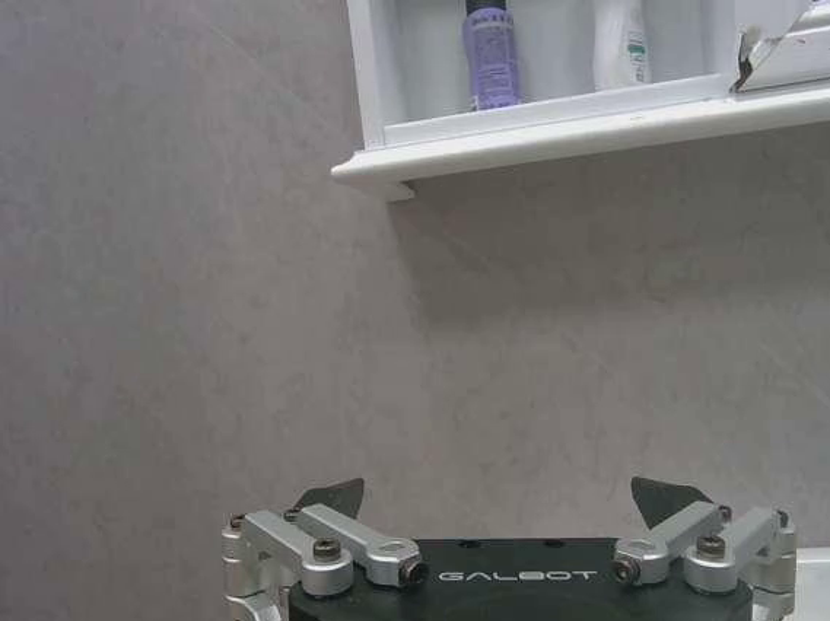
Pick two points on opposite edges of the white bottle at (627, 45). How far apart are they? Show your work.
True size ≈ 3.8 cm
Opposite edges: (595, 45), (646, 45)
Size in pixels = 646 - 595 = 51 px
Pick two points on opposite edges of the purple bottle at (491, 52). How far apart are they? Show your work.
True size ≈ 3.8 cm
Opposite edges: (467, 56), (515, 50)
Size in pixels = √((515 - 467)² + (56 - 50)²) = 48 px
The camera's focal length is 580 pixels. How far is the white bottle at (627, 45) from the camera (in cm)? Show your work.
Depth = focal length × true size / size in pixels = 580 × 3.8 / 51 = 43.2 cm
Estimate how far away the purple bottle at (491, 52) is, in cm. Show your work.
Depth = focal length × true size / size in pixels = 580 × 3.8 / 48 = 45.9 cm
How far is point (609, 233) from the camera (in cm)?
51.1
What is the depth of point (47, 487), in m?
0.633
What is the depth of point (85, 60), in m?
0.558
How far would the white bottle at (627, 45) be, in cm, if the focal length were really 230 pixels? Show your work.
Depth = focal length × true size / size in pixels = 230 × 3.8 / 51 = 17.1 cm
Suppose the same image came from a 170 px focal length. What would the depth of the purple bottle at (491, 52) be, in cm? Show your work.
Depth = focal length × true size / size in pixels = 170 × 3.8 / 48 = 13.5 cm
